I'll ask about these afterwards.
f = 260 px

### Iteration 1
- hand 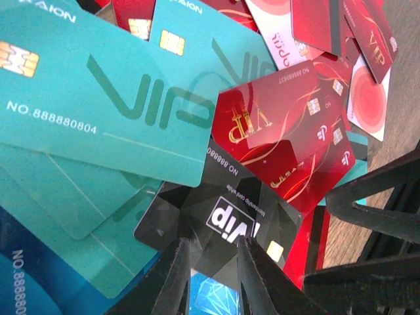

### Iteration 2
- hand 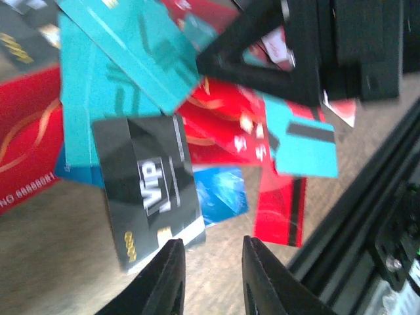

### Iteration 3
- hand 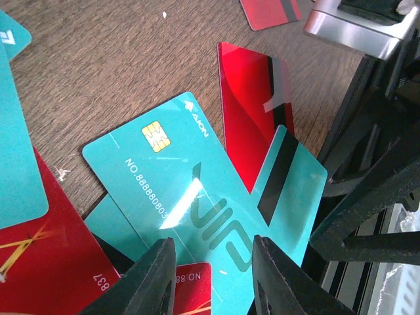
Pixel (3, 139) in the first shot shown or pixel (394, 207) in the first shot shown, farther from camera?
pixel (394, 207) in the first shot shown
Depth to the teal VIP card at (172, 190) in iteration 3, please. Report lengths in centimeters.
10.6

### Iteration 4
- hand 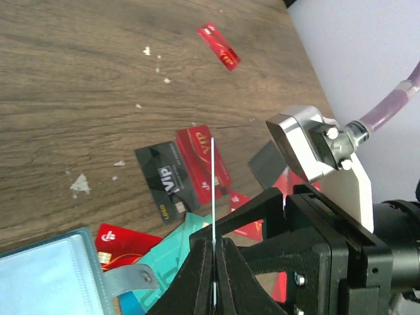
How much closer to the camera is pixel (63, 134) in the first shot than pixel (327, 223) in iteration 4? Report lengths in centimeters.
5.6
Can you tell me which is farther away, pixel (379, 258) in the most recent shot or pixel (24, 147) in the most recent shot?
pixel (24, 147) in the most recent shot
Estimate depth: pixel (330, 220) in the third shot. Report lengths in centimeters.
12.0
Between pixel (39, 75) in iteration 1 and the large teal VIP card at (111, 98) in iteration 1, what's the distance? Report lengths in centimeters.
2.4
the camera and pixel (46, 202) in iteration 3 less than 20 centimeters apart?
yep
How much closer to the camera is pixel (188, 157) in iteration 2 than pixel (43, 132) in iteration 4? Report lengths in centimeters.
5.3
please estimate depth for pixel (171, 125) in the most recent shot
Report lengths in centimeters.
31.4
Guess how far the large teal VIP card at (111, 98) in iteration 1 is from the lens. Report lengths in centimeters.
9.7
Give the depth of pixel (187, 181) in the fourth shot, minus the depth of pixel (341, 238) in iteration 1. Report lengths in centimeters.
12.1
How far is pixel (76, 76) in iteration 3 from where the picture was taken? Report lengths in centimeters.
9.2
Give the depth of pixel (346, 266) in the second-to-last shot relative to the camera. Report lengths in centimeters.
17.2
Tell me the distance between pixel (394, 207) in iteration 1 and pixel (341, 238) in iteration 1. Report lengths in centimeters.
8.1
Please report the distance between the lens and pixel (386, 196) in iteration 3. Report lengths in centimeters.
10.0
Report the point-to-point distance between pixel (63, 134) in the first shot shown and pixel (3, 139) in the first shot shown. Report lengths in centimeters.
1.7
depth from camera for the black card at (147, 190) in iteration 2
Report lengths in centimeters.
15.2
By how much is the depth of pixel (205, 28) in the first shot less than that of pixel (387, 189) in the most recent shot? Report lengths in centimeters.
50.4
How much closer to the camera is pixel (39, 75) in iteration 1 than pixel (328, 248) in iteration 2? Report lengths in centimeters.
14.8
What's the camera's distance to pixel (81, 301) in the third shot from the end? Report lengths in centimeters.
12.8
